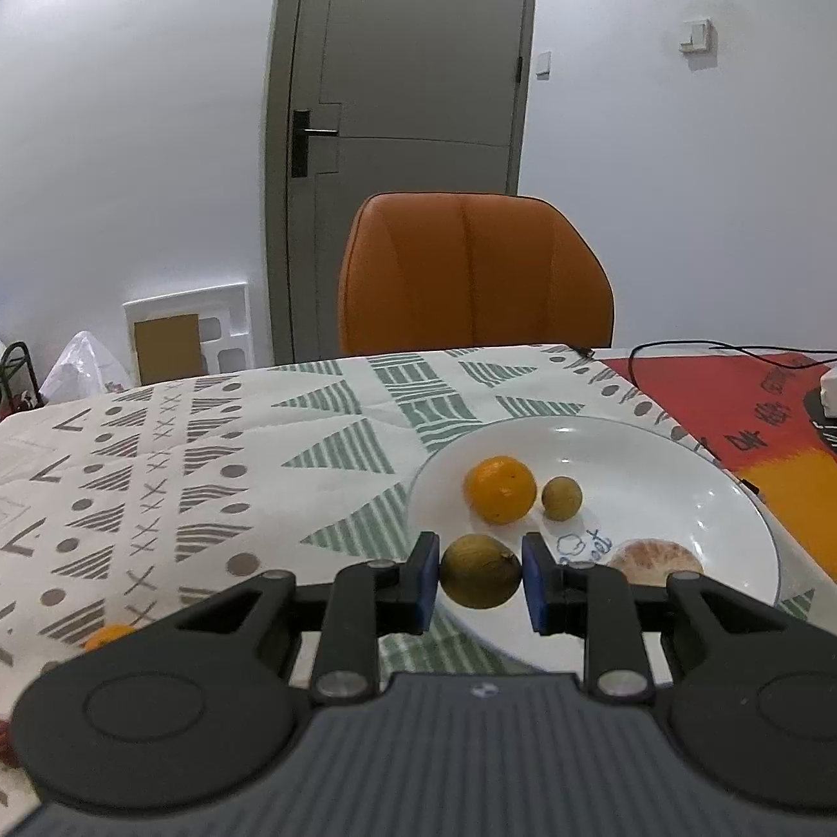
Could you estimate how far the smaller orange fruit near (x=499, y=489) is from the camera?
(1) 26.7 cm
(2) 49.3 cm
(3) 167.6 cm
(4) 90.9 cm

(1) 26.7 cm

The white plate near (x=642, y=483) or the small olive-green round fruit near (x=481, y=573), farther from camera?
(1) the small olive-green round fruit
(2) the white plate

(2) the white plate

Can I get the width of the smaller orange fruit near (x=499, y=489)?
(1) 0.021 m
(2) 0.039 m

(2) 0.039 m

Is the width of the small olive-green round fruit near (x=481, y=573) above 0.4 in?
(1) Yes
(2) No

(1) Yes

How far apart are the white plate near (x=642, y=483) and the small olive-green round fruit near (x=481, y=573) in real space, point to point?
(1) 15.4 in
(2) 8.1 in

(2) 8.1 in

